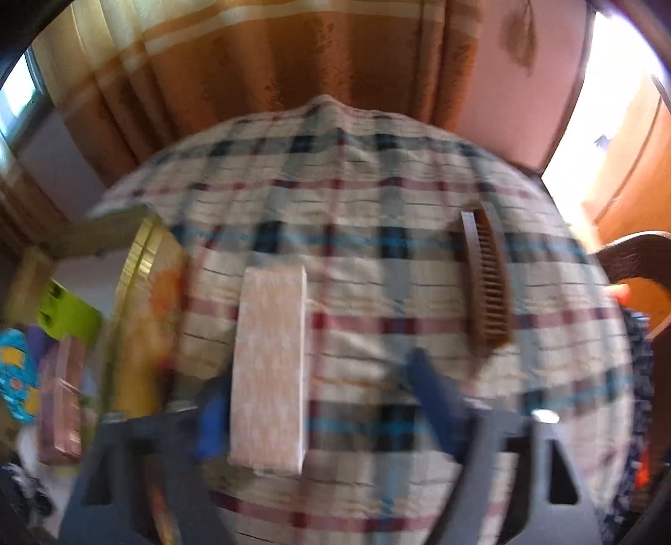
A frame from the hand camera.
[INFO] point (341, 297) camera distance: 13.6cm
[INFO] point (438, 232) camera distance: 15.2cm
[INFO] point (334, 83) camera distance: 36.9cm
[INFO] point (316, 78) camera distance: 35.5cm
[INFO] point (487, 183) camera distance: 16.3cm
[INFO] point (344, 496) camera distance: 8.9cm
